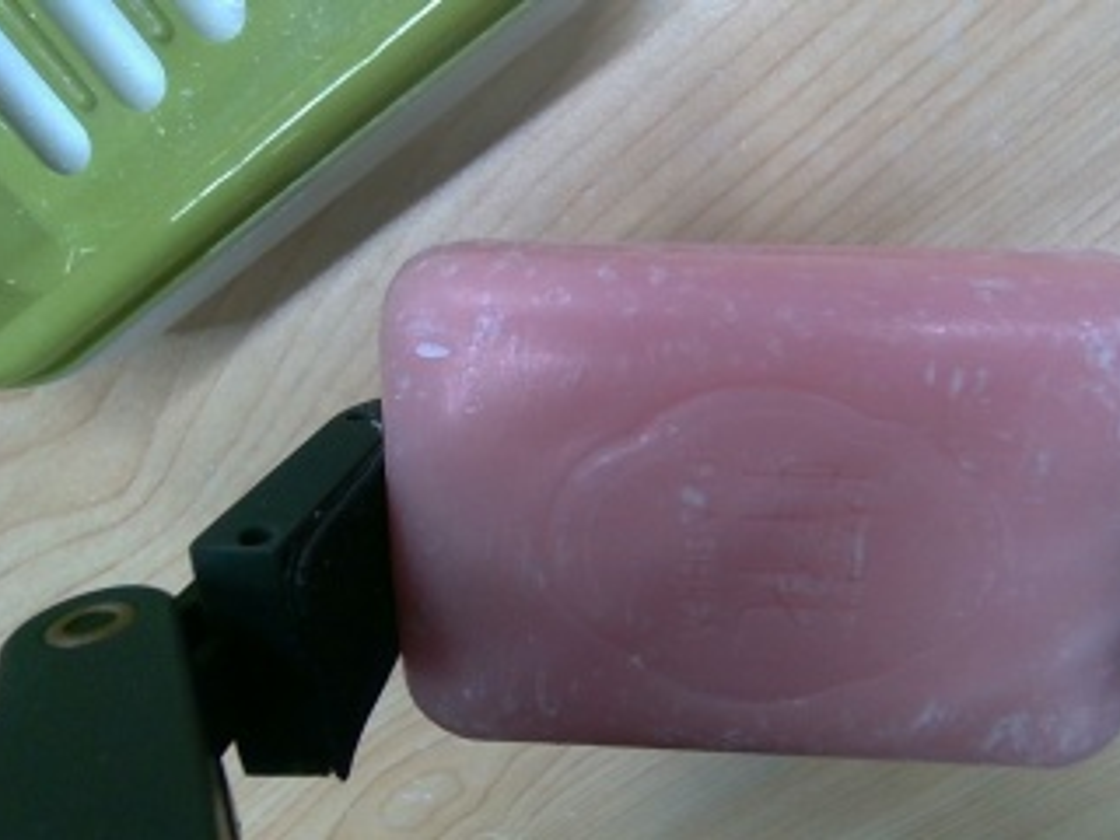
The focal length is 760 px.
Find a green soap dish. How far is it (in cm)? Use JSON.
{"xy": [155, 127], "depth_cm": 11.8}
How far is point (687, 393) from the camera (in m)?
0.067
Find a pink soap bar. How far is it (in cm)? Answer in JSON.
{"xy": [785, 470], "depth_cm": 6.9}
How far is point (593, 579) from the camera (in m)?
0.074
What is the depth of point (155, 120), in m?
0.118
